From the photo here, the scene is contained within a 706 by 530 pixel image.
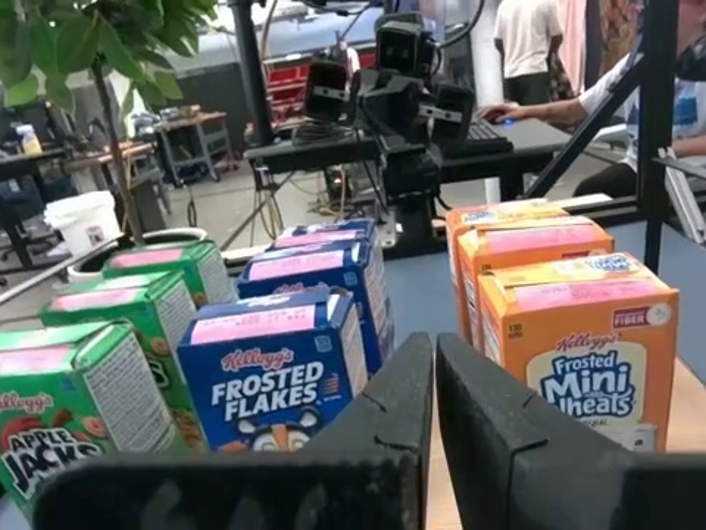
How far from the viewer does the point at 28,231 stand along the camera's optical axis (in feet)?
14.45

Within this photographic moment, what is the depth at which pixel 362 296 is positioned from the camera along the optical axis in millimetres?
264

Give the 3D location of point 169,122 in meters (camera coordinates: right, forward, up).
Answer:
(-1.976, 5.336, 1.540)

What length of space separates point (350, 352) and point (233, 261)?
2.063ft

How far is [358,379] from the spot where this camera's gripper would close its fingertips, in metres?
0.12

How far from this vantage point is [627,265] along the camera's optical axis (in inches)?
7.72

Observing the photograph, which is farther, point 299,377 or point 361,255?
point 361,255

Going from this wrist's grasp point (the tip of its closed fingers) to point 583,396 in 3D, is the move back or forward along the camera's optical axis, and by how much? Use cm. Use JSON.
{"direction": "forward", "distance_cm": 8.6}

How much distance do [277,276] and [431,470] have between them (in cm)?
14.2

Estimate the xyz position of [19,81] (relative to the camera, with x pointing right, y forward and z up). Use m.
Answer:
(-0.237, 0.358, 0.131)

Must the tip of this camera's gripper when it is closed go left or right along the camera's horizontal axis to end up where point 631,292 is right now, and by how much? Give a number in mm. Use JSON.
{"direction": "right", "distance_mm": 90}

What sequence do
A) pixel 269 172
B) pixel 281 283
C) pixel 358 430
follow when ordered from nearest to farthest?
pixel 358 430, pixel 281 283, pixel 269 172

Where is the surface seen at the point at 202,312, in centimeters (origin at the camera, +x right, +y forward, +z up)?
(-6.8, 22.2, -2.2)

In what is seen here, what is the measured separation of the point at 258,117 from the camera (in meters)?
1.18

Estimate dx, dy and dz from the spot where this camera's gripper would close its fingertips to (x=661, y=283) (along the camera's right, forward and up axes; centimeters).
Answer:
(10.3, 7.1, 1.3)

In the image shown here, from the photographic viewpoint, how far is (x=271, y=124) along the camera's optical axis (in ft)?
3.94

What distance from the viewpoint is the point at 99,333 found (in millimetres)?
230

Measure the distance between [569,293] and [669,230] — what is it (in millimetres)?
566

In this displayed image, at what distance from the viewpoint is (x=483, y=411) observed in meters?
0.07

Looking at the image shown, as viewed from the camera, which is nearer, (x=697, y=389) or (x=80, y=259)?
(x=697, y=389)

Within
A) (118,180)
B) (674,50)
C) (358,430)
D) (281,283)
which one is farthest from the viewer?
(674,50)

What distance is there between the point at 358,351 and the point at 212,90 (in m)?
5.81

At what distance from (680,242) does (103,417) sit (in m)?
0.66

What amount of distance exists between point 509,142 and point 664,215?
45.4cm

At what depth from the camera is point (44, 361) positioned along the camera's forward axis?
0.706ft

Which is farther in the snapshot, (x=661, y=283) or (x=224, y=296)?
(x=224, y=296)

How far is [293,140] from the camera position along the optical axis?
1.15 metres
